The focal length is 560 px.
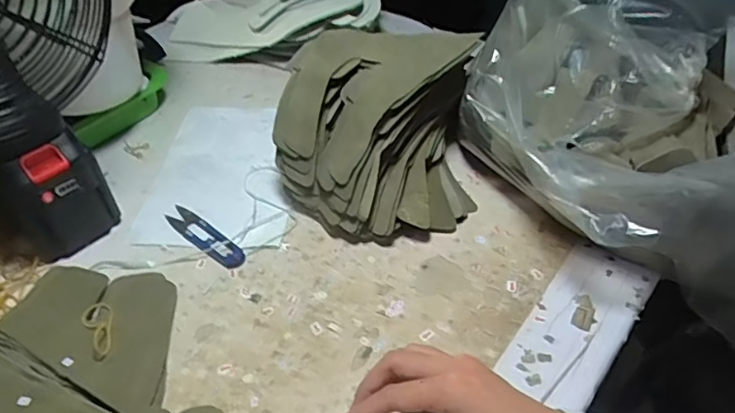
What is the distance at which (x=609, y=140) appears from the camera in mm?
427

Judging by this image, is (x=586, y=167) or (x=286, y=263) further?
(x=286, y=263)

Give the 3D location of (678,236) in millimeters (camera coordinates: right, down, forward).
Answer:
(212, 21, 381)

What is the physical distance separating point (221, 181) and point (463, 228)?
0.816 feet

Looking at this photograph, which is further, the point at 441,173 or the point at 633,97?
the point at 441,173

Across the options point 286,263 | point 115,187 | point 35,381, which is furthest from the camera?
point 115,187

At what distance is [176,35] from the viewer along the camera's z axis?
755mm

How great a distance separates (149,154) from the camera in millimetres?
606

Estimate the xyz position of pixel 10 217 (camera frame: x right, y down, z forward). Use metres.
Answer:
(-0.306, 0.010, 0.478)

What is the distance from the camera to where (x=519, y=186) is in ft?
1.60

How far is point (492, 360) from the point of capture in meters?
0.41

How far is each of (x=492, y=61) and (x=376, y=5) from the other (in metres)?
0.27

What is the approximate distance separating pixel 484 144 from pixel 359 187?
11.8cm

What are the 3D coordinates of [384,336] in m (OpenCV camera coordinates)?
(0.013, 0.100, 0.427)

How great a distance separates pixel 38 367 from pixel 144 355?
7.4 centimetres

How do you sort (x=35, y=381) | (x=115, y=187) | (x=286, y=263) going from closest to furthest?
(x=35, y=381) < (x=286, y=263) < (x=115, y=187)

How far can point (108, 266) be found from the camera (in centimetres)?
49.3

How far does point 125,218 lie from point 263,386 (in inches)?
9.40

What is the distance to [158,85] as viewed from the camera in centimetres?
64.2

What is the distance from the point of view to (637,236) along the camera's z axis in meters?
0.39

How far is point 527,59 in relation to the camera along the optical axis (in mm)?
501

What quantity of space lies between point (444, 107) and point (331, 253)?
0.581 feet

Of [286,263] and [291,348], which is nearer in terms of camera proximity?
[291,348]
